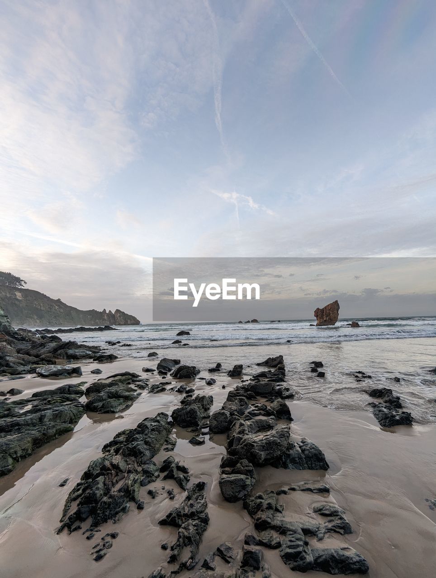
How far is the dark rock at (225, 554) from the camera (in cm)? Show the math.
Opposite edges: (217, 547), (234, 558)
Physical size ≈ 24.3 cm
Size in the image = √((234 − 217)² + (558 − 547)²) = 20 px
Focal length ≈ 250 px
Depth = focal length × physical size / size in the image = 250 × 24.3 / 20 = 303.8 cm
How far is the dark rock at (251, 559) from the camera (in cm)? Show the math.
Opposite edges: (251, 545), (251, 570)
Physical size ≈ 27.3 cm
Size in the image = 570 − 545 = 25 px
Depth = focal length × physical size / size in the image = 250 × 27.3 / 25 = 273.0 cm
